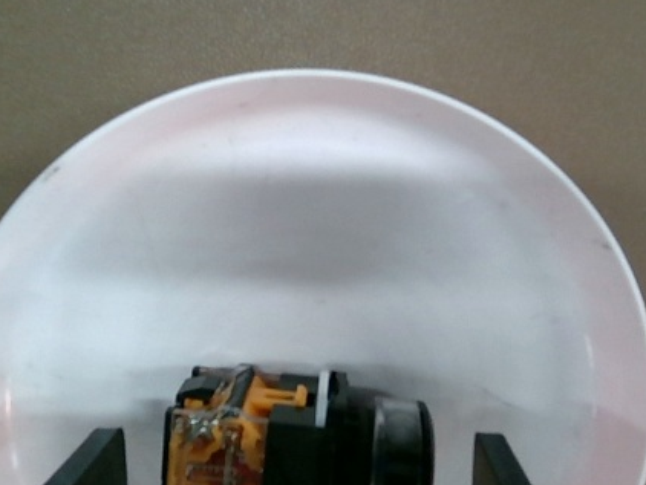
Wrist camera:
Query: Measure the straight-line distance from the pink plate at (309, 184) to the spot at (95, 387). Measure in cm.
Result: Approximately 8.4 cm.
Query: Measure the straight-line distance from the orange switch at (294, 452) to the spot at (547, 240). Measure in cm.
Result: Approximately 8.5 cm.
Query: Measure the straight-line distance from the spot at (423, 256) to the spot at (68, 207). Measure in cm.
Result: Approximately 9.4 cm.
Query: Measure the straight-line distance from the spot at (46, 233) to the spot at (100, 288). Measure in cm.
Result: Approximately 2.2 cm.
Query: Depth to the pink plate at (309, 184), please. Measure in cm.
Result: The pink plate at (309, 184) sits about 16.0 cm away.
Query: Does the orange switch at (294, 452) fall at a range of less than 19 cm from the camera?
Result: yep
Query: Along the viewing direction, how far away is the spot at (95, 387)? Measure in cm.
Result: It's roughly 17.1 cm from the lens.
